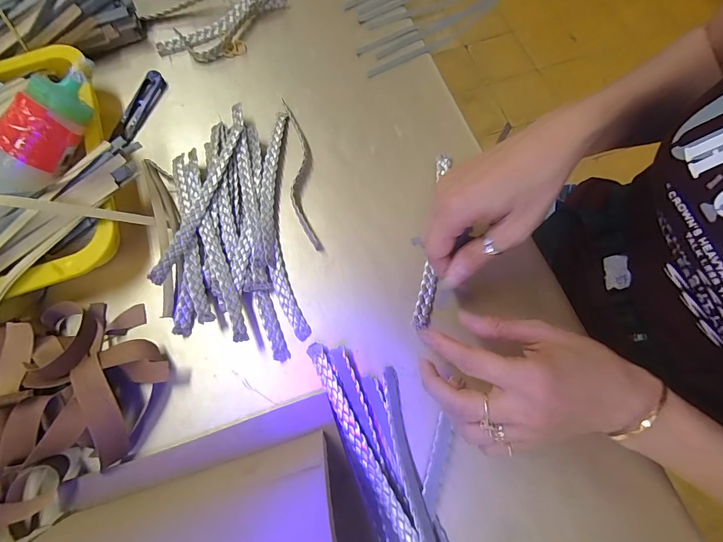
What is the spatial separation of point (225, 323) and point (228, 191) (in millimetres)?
123

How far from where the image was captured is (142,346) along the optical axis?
28.4 centimetres

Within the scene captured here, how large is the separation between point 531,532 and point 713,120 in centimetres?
28.7

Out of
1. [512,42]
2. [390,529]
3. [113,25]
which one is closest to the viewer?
[390,529]

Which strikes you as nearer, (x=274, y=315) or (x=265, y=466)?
(x=265, y=466)

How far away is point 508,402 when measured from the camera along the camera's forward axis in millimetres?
224

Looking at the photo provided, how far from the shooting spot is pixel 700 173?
0.663 feet

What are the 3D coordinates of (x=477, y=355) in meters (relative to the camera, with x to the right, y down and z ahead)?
(0.074, 0.054, 0.237)

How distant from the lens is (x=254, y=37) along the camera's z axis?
1.345ft

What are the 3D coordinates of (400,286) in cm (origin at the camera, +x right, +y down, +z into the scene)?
(3.4, 1.3, 32.4)

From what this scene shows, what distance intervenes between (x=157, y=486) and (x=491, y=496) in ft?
0.794

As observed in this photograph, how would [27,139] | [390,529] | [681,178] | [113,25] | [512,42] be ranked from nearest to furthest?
[681,178] < [390,529] < [27,139] < [113,25] < [512,42]

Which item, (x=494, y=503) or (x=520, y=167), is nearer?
(x=520, y=167)

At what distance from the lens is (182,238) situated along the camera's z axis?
12.07 inches

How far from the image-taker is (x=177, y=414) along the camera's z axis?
0.288 metres

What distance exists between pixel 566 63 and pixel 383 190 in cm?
131.0

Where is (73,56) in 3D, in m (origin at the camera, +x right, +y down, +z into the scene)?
(-0.290, -0.216, 0.354)

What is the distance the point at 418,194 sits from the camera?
0.351 meters

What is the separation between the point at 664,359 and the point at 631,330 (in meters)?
0.030

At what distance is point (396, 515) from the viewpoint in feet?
0.835

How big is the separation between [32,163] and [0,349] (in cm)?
15.3

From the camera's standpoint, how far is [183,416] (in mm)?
287

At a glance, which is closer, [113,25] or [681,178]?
[681,178]
